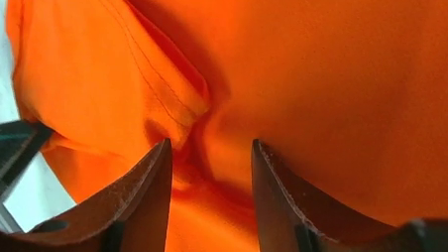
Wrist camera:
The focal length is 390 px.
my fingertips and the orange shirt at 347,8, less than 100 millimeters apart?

yes

